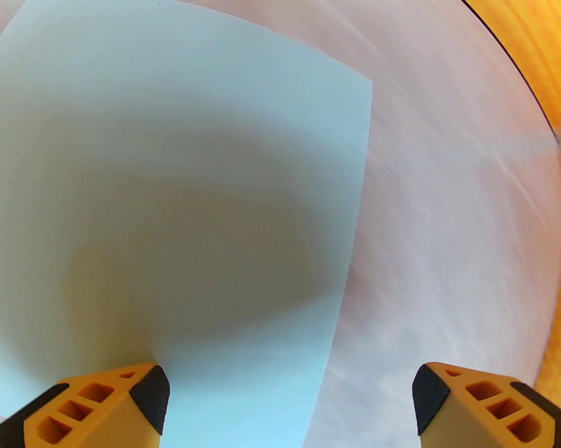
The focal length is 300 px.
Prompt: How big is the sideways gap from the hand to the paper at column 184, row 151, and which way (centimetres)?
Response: 2.7 to the left

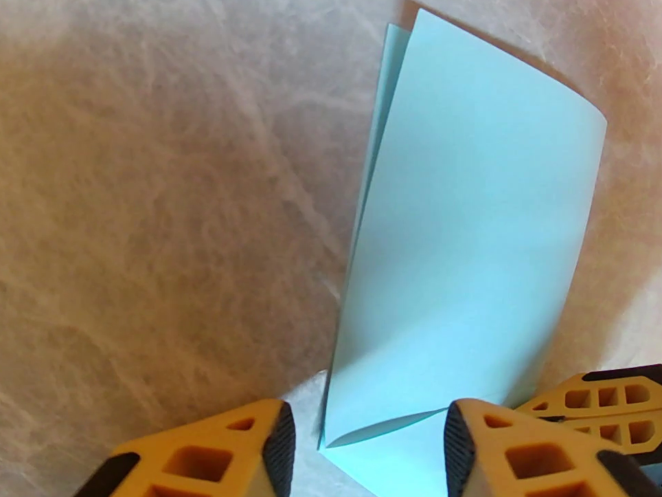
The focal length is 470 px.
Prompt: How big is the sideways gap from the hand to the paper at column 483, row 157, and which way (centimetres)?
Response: 4.2 to the right

